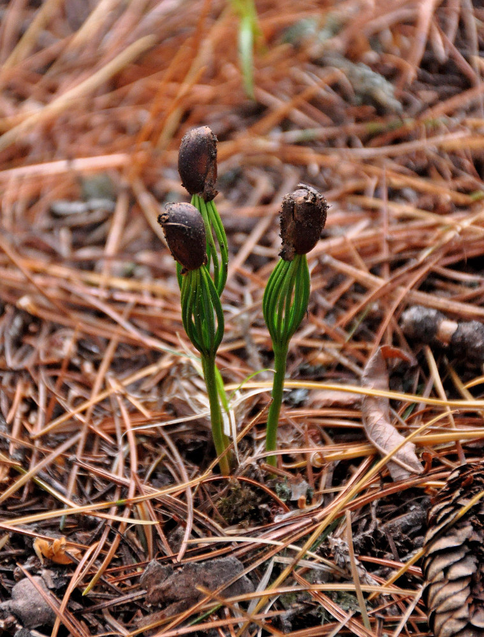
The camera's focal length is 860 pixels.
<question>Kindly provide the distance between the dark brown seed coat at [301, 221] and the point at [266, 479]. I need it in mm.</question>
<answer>Roughly 59 mm.</answer>
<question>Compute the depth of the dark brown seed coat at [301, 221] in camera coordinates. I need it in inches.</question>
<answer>Roughly 5.6 in.</answer>
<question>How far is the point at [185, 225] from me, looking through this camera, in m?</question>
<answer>Roughly 0.138 m.</answer>
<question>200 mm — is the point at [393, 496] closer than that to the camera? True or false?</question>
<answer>True.</answer>
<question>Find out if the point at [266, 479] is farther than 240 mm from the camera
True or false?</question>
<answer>False.</answer>
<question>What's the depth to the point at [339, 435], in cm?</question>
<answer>Roughly 18.5 cm.</answer>
